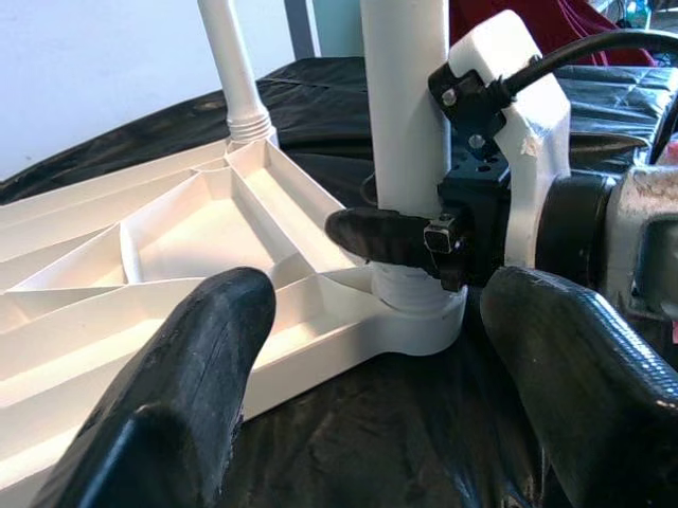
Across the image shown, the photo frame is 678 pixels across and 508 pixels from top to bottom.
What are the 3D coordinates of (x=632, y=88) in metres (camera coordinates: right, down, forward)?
(0.349, -0.198, 0.518)

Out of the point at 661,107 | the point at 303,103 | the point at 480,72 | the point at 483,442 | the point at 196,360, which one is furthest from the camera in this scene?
the point at 303,103

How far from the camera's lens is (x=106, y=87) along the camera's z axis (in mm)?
597

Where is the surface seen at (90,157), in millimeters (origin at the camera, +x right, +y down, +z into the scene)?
(-300, -113, 512)

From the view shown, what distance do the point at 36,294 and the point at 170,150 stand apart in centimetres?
29.1

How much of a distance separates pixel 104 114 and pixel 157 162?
0.969 feet

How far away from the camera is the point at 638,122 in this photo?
1.464 feet

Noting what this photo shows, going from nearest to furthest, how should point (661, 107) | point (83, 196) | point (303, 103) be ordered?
point (83, 196) < point (661, 107) < point (303, 103)

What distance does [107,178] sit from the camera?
369 mm

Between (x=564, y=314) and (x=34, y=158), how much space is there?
0.66 meters

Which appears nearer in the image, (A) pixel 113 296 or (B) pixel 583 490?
(B) pixel 583 490

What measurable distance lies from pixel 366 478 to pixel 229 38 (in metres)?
0.37

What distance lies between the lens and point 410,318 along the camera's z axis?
22.7 cm

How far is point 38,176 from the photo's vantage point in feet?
1.56

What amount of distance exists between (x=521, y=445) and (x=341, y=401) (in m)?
0.09

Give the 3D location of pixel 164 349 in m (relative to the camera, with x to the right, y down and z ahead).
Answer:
(-0.026, 0.014, 0.064)

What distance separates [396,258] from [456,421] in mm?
83

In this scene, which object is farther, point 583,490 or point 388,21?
point 388,21

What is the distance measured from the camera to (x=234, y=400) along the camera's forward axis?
0.08m

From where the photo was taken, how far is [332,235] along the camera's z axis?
0.726 feet

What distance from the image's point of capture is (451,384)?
0.22 meters

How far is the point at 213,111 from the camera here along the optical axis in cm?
58.9

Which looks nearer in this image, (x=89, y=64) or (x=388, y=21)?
(x=388, y=21)
